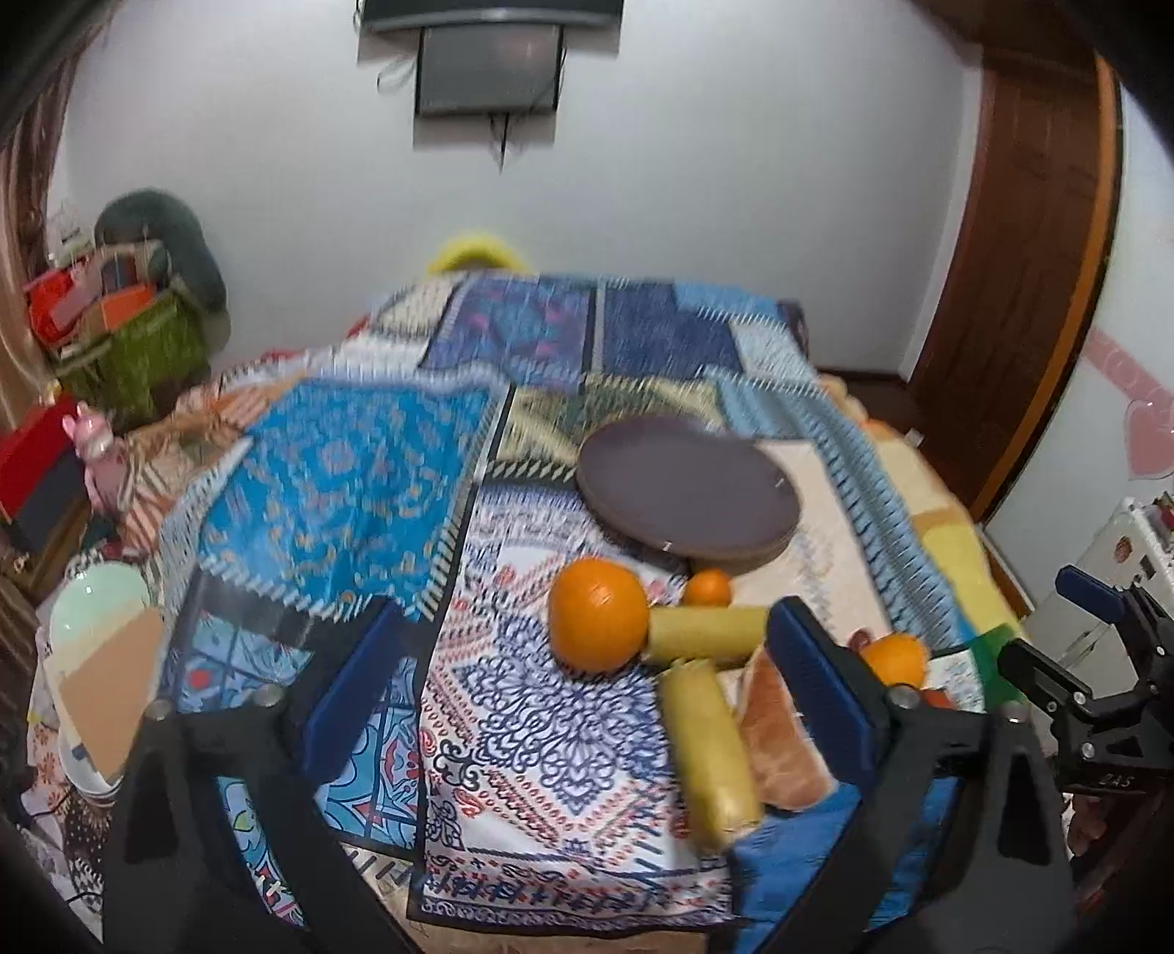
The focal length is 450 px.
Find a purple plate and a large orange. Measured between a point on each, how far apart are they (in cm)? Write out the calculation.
Purple plate: at (695, 492), depth: about 37.4 cm
Large orange: at (596, 610), depth: about 22.6 cm
Difference across the image: about 10.2 cm
Depth difference = 37.4 - 22.6 = 14.8 cm
Distance = sqrt(difference across the image^2 + depth difference^2) = sqrt(10.2^2 + 14.8^2) = 18.0 cm
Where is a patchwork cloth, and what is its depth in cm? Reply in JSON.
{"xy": [556, 826], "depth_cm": 16.5}
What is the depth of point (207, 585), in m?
0.219
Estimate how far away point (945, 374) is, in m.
1.607
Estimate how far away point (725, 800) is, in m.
0.160
